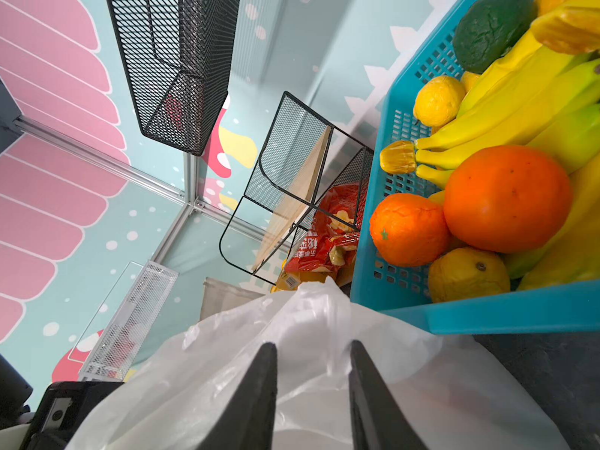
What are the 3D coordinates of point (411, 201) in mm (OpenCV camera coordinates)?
(97, -19, 212)

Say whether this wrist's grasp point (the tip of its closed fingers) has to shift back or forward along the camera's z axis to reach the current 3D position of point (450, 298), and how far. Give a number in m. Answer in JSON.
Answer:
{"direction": "forward", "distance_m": 0.089}

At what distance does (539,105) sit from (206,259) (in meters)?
0.89

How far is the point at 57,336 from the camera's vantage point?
2.284 ft

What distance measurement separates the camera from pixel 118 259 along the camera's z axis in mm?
797

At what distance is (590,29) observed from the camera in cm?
11.2

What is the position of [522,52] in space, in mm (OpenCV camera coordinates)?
(202, -147, 212)

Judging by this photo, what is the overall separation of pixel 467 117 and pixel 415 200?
0.12 meters

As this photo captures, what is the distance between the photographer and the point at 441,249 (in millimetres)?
207

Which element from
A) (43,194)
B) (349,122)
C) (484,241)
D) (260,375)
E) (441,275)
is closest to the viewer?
(260,375)

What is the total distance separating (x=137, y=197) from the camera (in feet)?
2.87

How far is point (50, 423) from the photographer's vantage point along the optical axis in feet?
0.64

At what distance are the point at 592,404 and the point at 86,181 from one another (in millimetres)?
1123

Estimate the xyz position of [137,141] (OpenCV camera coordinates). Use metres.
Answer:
(-0.468, -0.228, 0.750)

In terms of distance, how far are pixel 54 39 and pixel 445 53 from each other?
30.01 inches

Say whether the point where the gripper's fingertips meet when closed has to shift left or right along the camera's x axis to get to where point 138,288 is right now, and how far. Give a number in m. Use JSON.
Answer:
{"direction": "left", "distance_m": 0.429}

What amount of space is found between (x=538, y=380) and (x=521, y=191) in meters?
0.13

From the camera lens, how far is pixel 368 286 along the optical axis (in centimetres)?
24.4

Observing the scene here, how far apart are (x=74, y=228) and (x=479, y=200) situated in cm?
100.4

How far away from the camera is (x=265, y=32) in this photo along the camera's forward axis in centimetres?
39.1

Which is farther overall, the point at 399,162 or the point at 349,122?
the point at 349,122

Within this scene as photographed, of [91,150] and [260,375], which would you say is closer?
[260,375]

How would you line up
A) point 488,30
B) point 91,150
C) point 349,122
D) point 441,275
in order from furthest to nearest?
point 91,150
point 349,122
point 488,30
point 441,275

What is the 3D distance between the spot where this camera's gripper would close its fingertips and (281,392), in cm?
2.3

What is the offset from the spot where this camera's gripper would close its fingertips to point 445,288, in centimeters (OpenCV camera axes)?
(10.8, -0.1, 9.3)

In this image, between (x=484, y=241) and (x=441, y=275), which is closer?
(x=484, y=241)

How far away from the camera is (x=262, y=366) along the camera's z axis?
81 millimetres
